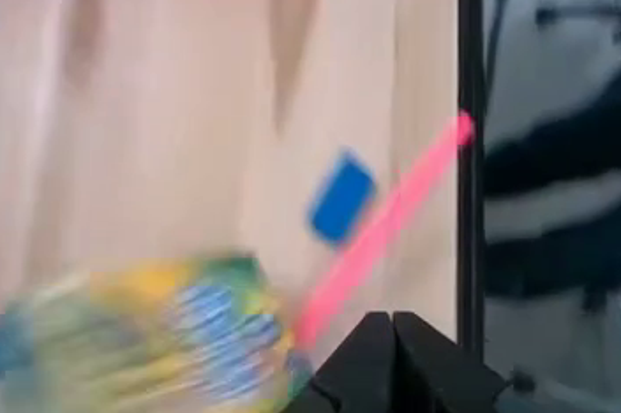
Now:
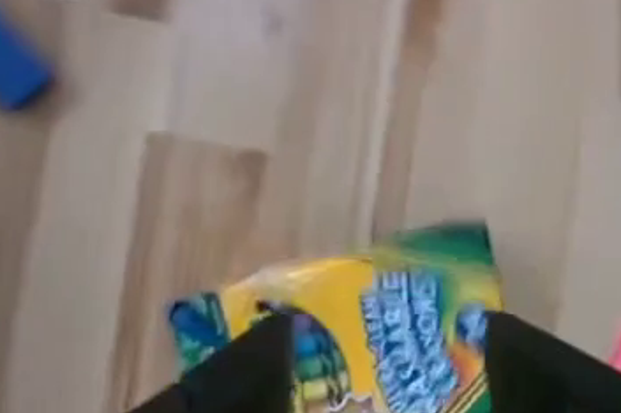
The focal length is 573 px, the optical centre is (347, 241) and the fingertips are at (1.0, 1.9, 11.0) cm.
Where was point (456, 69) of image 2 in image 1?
[114, 103]
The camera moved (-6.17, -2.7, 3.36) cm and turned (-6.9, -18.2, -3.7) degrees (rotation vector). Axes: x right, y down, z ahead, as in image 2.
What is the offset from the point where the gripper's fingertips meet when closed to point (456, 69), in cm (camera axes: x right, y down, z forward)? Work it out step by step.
In image 1: (114, 103)
Lens distortion: small
Corrected for the turn = (114, 103) rotated by (6.9, 18.2, 3.7) degrees = (314, 31)
Parallax in x = 314 - 456 = -142 px
Pixels from centre = 314 - 347 = -33 px
Depth = (focal length · move right - pixels from centre · move ahead) / parallax = (573 · (-6.17) - (-33) · 3.36) / (-142) = (-3535.41 - (-110.88)) / (-142) = -3424.53 / (-142) = 24.1 cm
Right of the camera = (x - centre x) · depth / focal length = (456 - 347) · 24.1 / 573 = 4.6 cm
Down from the camera = (y - centre y) · depth / focal length = (69 - 241) · 24.1 / 573 = -7.2 cm
From the fingertips = (right, down, depth) - fingertips = (4.6, -7.2, 24.1) - (1.0, 1.9, 11.0) = (3.6, -9.1, 13.1) cm
Would the fingertips close on that exact spot? no
